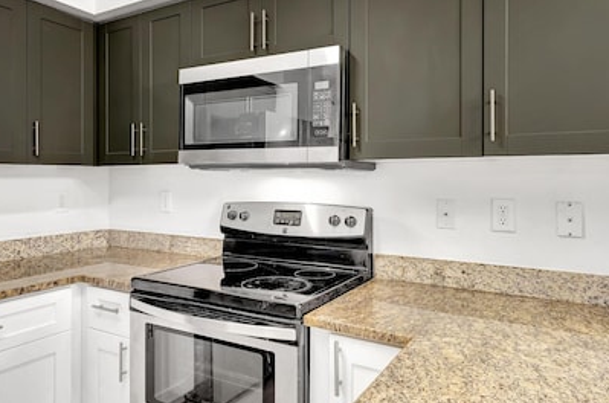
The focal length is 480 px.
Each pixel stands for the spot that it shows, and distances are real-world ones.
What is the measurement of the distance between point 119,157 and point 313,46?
1.22 m

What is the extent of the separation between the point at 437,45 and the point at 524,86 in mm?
311

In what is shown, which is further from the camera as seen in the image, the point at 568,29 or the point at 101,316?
the point at 101,316

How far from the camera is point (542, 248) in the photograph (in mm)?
1748

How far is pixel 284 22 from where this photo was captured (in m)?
1.88

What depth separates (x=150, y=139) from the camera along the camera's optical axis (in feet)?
7.56

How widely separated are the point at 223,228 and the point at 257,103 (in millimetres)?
701

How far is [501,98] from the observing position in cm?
151

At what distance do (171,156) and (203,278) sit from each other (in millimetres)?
668

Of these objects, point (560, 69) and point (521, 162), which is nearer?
point (560, 69)

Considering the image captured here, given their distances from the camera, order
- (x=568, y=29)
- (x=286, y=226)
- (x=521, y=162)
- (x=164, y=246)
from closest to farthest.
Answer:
(x=568, y=29)
(x=521, y=162)
(x=286, y=226)
(x=164, y=246)

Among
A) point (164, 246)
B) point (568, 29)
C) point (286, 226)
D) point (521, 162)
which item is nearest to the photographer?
point (568, 29)

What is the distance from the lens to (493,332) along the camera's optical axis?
4.53 ft

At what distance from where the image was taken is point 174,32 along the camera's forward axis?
219 centimetres

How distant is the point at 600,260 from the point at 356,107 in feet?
3.15

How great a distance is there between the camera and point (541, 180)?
1743 mm

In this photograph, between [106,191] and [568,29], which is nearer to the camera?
[568,29]

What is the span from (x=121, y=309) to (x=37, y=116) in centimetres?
102

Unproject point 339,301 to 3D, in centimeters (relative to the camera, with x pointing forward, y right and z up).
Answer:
(167, 11, -34)

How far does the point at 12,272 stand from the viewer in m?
2.12

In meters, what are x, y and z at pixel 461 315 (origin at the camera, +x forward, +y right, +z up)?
(1.54, 0.48, -0.35)

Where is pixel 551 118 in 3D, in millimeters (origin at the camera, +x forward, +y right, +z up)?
(1450, 724, 248)

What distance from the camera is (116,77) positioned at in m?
2.41
